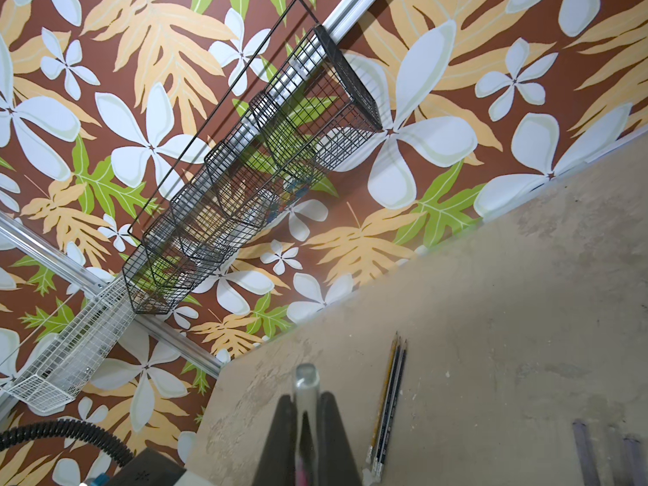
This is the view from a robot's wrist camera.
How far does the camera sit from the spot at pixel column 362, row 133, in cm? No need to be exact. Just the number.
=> 49
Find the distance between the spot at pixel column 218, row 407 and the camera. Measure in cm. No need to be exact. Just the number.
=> 76
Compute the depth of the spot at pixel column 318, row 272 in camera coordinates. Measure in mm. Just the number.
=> 684
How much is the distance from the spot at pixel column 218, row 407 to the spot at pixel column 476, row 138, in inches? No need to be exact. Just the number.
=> 33
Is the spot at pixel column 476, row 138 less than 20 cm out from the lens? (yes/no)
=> no
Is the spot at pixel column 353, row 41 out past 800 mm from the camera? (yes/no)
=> no
